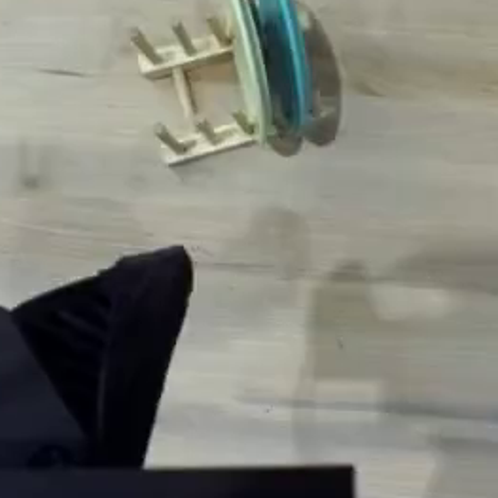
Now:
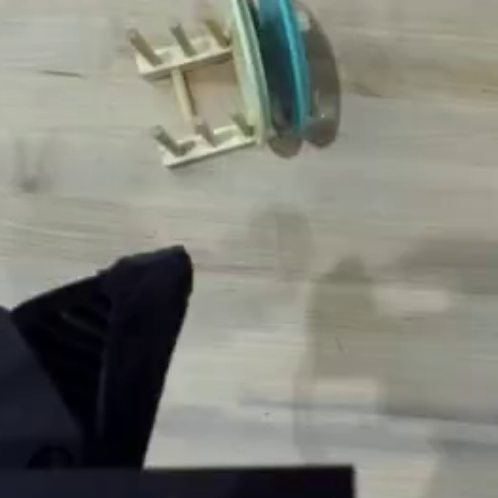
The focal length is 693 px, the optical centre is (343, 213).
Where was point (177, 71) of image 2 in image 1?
[178, 69]
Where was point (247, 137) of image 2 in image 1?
[247, 135]
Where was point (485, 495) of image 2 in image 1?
[486, 493]
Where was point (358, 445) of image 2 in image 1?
[359, 445]
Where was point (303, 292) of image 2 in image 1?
[304, 291]
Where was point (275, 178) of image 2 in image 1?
[276, 177]
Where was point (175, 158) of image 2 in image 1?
[176, 156]
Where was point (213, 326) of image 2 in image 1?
[213, 324]
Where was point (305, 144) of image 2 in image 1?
[306, 143]
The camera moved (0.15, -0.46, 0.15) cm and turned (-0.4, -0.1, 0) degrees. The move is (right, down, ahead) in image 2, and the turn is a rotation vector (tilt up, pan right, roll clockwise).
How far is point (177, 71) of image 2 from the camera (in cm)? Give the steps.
Same point in image 1: (178, 69)
Lens distortion: small
Corrected for the turn = (178, 69) rotated by (0.4, 0.1, 0) degrees = (179, 64)
Disparity in y = 64 - 71 = -7 px, too small to triangulate
Depth: about 49.8 cm
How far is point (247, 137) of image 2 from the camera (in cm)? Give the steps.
Same point in image 1: (247, 135)
Lens distortion: small
Corrected for the turn = (247, 135) rotated by (0.4, 0.1, 0) degrees = (248, 130)
Disparity in y = 130 - 137 = -7 px, too small to triangulate
Depth: about 48.7 cm
